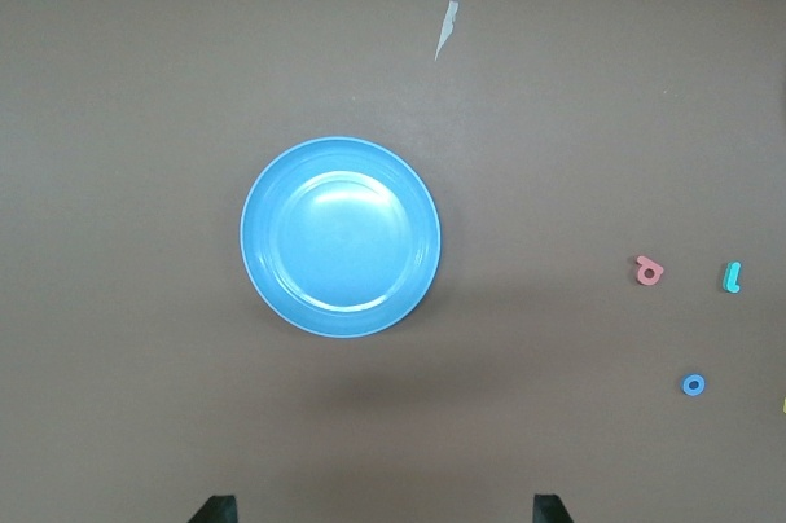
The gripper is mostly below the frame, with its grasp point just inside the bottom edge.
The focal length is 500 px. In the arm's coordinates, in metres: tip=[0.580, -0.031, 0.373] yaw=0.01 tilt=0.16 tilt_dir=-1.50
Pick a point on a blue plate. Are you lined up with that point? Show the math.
Blue plate: pixel (341, 225)
Where the gripper would land: (404, 289)
Error right in the image ≈ -0.062 m
Error up in the image ≈ 0.066 m
Image right, in the arm's axes = (cos(yaw), sin(yaw)) = (cos(0.01), sin(0.01)) = (1.000, 0.010)
Image up, in the arm's axes = (-sin(yaw), cos(yaw)) = (-0.010, 1.000)
Move = error right × image right + error up × image up = -0.062 × (1.000, 0.010) + 0.066 × (-0.010, 1.000) = (-0.063, 0.065) m
New position = tip + move = (0.580, -0.031) + (-0.063, 0.065) = (0.517, 0.034) m
Distance to move = √((-0.063)² + 0.065²) = 0.091 m
Lined up (within 0.02 m)? 0.091 ≥ 0.02, so no
